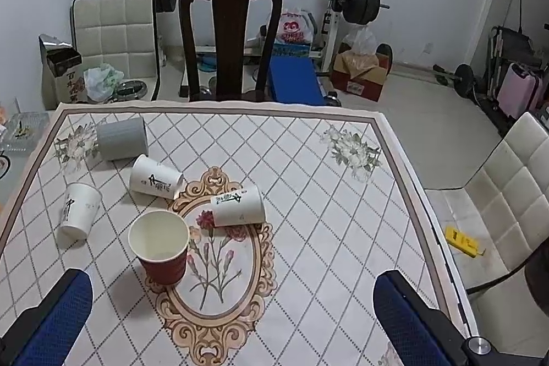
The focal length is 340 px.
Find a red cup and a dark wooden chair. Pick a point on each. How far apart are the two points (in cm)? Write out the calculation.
Red cup: pixel (162, 246), depth ≈ 48.0 cm
Dark wooden chair: pixel (229, 38), depth ≈ 133.7 cm
Gap across the image ≈ 67.9 cm
Depth gap = 133.7 − 48.0 = 85.7 cm
Straight-line distance = √(gap across the image² + depth gap²) = √(67.9² + 85.7²) = 109.3 cm
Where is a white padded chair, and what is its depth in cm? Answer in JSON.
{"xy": [515, 198], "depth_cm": 84.6}
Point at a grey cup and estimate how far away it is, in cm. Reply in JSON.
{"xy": [122, 132], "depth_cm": 67.0}
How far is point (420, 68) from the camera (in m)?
2.64
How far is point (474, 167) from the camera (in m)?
1.84
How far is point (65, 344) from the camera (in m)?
0.09
